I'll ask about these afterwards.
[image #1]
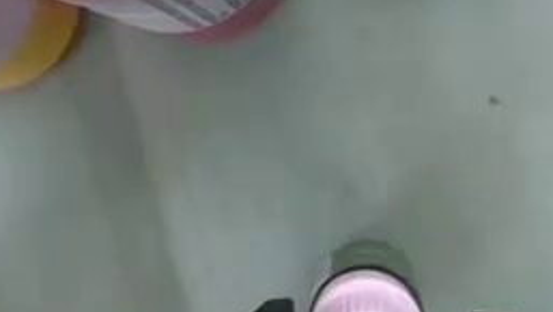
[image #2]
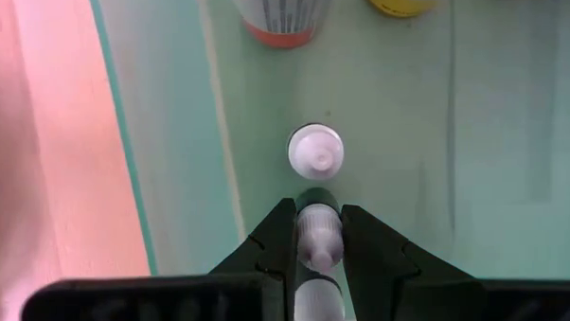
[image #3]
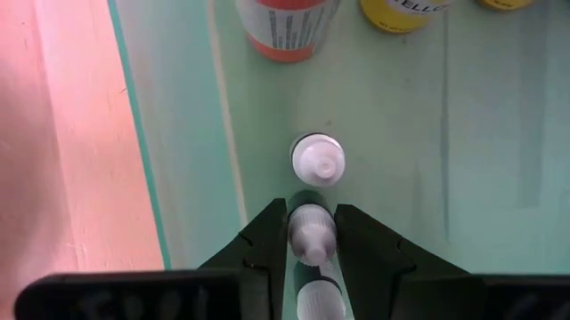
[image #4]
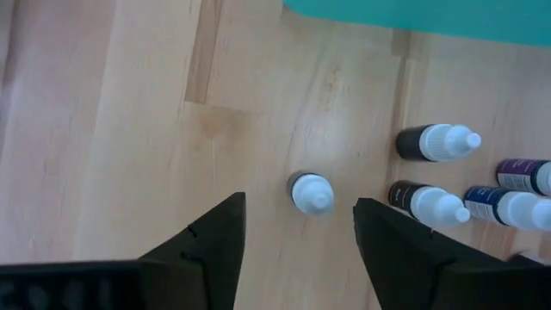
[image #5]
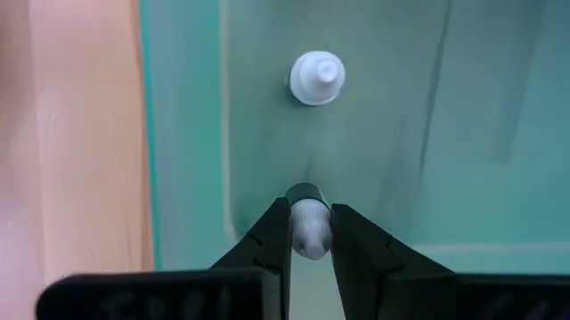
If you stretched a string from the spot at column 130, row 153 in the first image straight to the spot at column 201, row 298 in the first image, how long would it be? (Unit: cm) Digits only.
3.1
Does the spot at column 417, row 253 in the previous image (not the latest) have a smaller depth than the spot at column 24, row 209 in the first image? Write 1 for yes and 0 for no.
1
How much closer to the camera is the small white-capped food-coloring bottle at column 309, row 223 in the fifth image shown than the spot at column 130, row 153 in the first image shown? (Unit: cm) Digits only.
3.7
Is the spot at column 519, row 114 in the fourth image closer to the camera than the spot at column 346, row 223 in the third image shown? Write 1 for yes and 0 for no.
0
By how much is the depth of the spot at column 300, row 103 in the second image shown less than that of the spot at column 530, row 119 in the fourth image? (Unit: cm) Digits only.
3.6
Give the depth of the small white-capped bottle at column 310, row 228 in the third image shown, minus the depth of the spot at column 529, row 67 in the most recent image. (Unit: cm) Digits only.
-4.4
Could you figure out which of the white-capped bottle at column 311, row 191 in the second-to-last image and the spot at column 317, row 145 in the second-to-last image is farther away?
spot at column 317, row 145 in the second-to-last image
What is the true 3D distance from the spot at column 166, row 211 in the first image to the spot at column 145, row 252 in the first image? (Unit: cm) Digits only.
0.9
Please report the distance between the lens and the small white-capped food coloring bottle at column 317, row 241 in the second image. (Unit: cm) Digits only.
8.6
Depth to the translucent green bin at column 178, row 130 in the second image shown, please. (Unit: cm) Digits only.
12.8
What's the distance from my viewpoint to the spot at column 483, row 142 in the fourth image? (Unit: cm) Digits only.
16.1
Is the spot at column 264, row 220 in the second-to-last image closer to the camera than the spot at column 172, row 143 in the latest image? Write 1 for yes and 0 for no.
0
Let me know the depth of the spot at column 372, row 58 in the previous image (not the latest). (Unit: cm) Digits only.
15.6
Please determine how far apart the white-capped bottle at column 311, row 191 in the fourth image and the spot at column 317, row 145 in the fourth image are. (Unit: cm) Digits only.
4.6
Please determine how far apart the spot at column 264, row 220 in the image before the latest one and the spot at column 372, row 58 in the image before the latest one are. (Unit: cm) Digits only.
10.9
